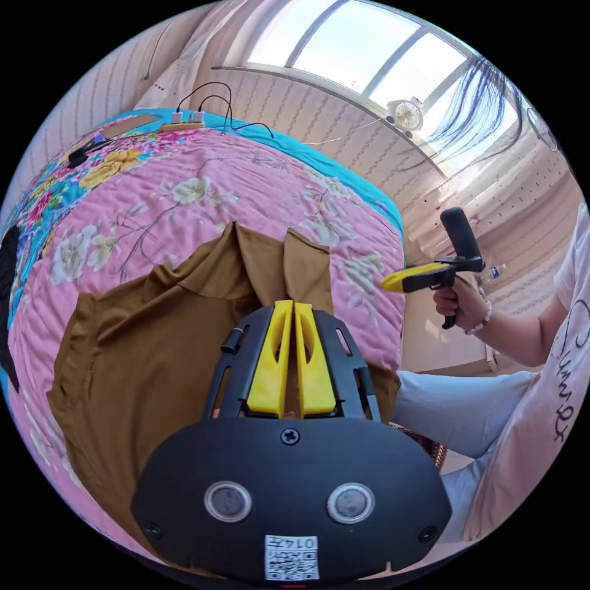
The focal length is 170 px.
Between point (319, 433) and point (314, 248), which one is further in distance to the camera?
point (314, 248)

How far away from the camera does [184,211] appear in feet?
0.826

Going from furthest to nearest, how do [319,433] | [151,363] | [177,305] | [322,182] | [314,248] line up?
[322,182] → [314,248] → [177,305] → [151,363] → [319,433]

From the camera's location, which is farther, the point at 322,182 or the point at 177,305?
the point at 322,182

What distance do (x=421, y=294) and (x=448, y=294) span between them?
4.547 feet

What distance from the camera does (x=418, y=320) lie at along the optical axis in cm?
125.0

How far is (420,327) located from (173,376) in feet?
5.352

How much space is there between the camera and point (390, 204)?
2.053 ft

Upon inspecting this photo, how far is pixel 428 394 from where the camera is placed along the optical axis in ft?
1.048

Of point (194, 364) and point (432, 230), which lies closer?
point (194, 364)

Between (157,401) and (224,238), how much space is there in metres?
0.252

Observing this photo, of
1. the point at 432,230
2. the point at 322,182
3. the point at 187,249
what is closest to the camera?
the point at 187,249

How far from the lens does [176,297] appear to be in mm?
195

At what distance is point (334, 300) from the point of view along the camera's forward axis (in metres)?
0.308

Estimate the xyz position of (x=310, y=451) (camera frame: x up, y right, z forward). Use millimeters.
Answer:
(-46, 4, 41)

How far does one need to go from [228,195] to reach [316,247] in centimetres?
22.1

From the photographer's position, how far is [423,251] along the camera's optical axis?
46.48 inches

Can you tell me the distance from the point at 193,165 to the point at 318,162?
18.38 inches

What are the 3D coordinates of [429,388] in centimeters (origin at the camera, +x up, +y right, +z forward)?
(-21.9, 33.4, 32.4)

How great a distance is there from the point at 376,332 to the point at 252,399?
311mm

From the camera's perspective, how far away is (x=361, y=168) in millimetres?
988

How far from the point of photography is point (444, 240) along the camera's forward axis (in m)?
1.000

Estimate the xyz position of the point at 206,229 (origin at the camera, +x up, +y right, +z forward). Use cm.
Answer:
(12.5, -15.7, 26.3)
